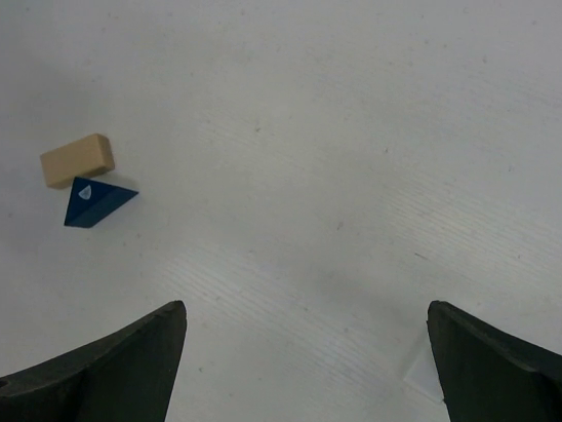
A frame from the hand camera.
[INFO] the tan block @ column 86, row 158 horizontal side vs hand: left
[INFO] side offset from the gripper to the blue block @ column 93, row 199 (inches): 6.7 left
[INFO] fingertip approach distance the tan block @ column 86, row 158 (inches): 7.5
